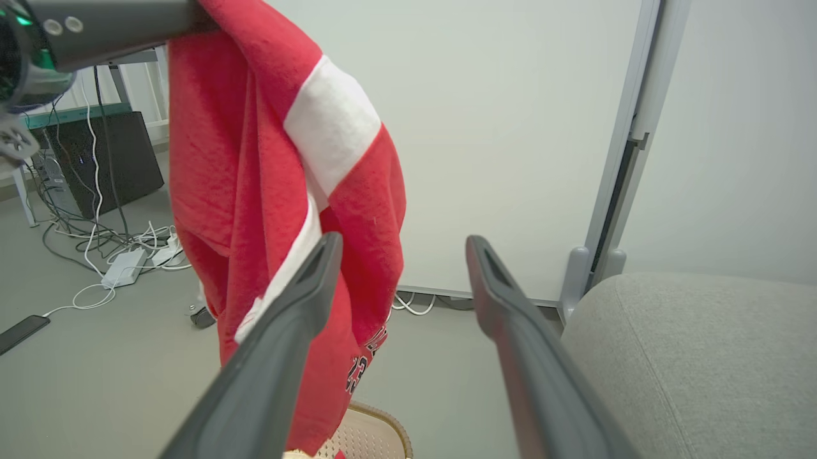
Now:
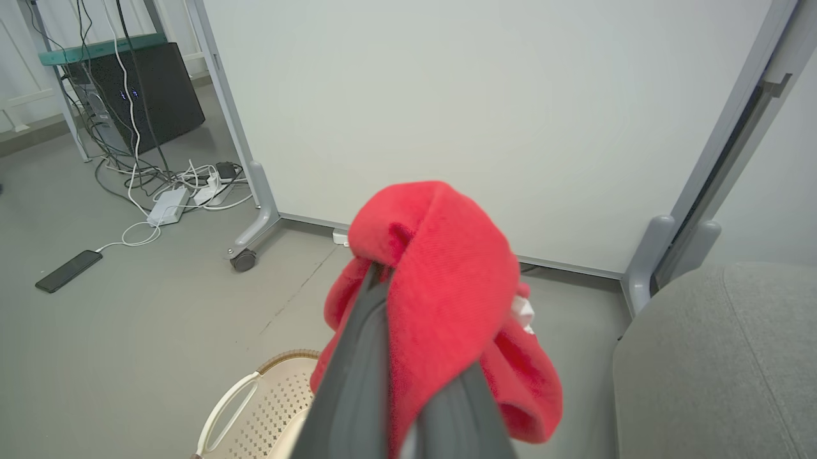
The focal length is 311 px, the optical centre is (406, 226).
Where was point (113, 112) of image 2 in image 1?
[75, 176]
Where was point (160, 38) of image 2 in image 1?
[125, 107]
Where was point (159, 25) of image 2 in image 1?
[125, 95]
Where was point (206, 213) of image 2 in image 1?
[164, 274]
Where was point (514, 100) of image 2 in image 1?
[450, 160]
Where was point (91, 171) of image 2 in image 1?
[38, 235]
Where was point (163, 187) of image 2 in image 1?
[118, 249]
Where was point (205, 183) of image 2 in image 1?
[165, 244]
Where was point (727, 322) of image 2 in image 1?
[618, 316]
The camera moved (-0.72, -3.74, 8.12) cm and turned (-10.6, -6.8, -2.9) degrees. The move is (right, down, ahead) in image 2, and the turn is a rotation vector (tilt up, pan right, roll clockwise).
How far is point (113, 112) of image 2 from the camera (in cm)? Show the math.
In image 1: (75, 176)
Lens distortion: too large to triangulate
Depth ≈ 135.0 cm
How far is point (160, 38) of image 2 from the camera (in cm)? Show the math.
In image 1: (125, 107)
Lens distortion: too large to triangulate
Depth ≈ 158.7 cm
